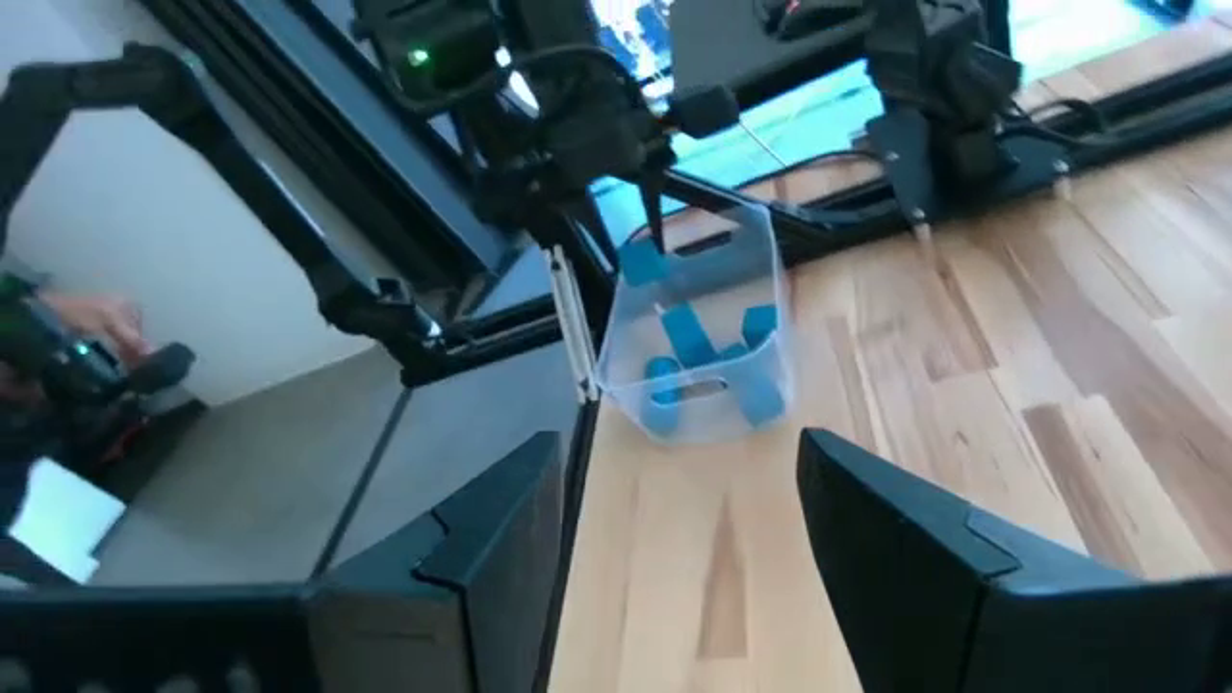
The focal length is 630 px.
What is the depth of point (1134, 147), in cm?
49.5
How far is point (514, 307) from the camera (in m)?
0.760
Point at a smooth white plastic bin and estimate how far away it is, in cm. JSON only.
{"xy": [724, 262], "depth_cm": 59.6}
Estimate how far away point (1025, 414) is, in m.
0.385
